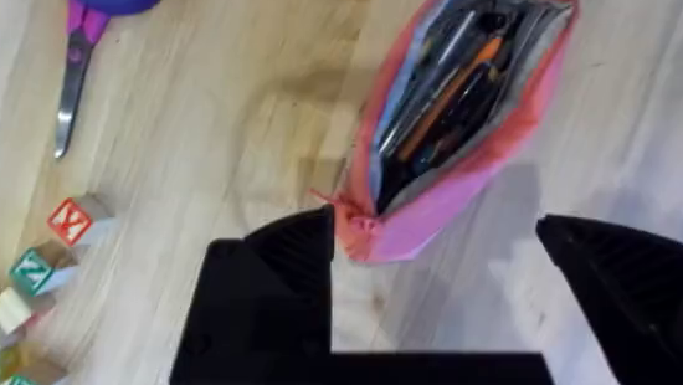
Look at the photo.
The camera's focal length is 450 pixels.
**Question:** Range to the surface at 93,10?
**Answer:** 14.6 inches.

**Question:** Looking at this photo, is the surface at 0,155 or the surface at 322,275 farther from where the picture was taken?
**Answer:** The surface at 0,155.

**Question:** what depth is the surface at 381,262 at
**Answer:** 14.5 inches.

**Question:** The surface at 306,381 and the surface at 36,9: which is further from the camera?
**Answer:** The surface at 36,9.

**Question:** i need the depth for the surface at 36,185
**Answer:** 15.5 inches.

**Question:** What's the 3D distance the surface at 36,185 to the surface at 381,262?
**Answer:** 12.1 inches.

